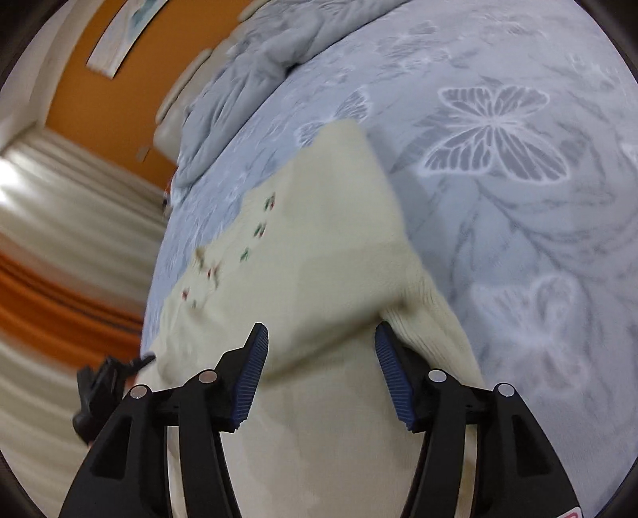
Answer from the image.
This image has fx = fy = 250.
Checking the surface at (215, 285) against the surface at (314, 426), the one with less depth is the surface at (314, 426).
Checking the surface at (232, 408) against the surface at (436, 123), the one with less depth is the surface at (232, 408).
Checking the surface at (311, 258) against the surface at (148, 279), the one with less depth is the surface at (311, 258).
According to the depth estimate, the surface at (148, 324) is 23 inches from the camera.
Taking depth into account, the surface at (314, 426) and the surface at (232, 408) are 4 inches apart.
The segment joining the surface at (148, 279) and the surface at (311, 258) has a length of 65 inches.
